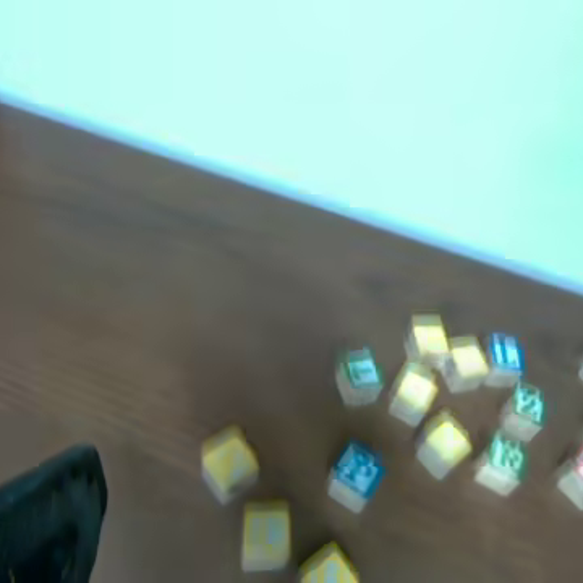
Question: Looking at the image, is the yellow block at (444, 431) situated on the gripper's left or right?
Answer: Right

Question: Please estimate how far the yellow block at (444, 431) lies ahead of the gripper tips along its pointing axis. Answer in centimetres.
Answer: 26.9cm

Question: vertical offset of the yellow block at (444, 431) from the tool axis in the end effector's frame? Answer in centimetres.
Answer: Down by 22.2cm

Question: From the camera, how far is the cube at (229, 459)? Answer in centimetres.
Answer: 38.0cm

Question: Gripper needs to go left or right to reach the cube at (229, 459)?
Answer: Left

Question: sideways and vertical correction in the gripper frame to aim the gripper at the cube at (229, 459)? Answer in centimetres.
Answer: Left by 9.0cm; down by 20.4cm

